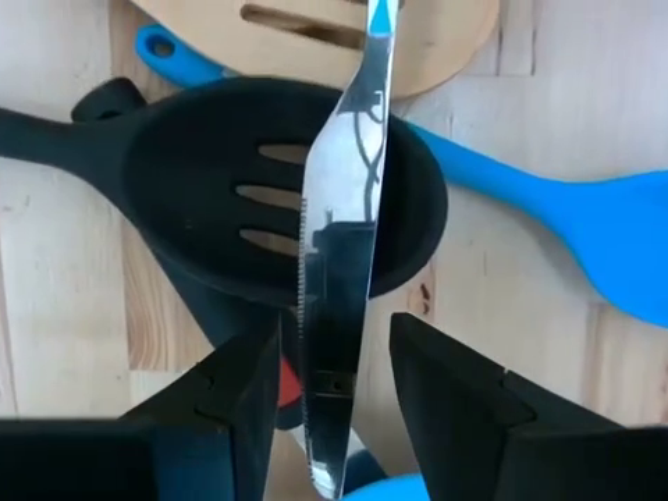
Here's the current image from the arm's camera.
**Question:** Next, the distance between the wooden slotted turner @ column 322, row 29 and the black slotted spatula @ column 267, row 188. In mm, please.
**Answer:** 47 millimeters.

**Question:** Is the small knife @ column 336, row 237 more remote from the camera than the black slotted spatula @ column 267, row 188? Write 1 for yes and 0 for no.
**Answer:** 0

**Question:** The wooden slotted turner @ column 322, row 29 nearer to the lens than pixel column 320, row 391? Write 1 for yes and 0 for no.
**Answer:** 0

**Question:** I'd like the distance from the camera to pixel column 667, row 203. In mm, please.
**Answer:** 136 millimeters.

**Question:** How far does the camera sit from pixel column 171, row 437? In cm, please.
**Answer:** 4 centimeters.

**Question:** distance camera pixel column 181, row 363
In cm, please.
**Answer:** 15 centimeters.

